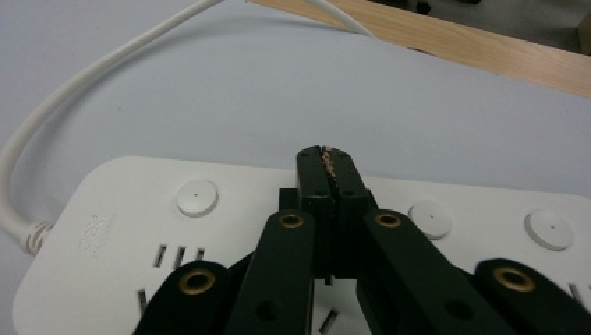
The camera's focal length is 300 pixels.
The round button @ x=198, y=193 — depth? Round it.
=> 11 centimeters, roughly.
